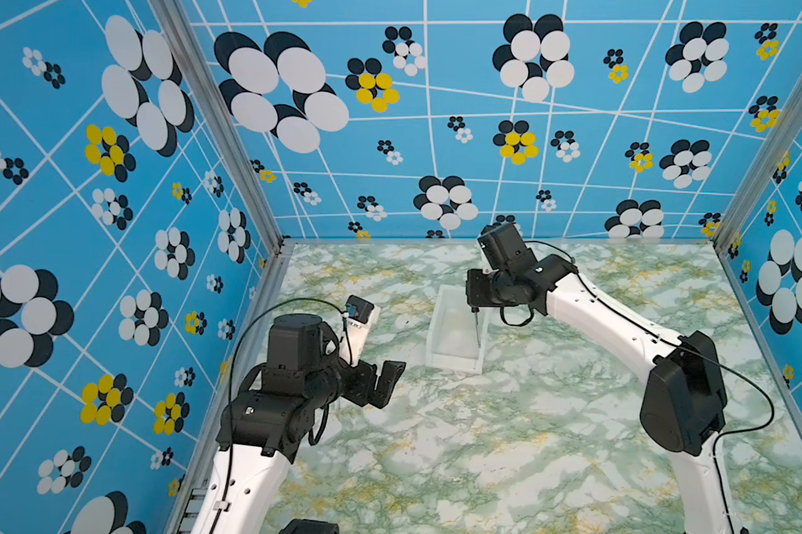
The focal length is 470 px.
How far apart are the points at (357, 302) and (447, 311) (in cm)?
45.1
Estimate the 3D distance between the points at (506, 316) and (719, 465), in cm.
56.4
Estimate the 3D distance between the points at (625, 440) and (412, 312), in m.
0.526
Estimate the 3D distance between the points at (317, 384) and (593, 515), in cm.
53.9
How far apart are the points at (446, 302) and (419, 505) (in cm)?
40.3
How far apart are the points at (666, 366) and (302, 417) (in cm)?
41.2
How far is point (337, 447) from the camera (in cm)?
88.8
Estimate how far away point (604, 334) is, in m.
0.599
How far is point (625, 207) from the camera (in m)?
1.188
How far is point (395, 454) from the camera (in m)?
0.880
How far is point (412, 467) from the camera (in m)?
0.864
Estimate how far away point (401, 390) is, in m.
0.962
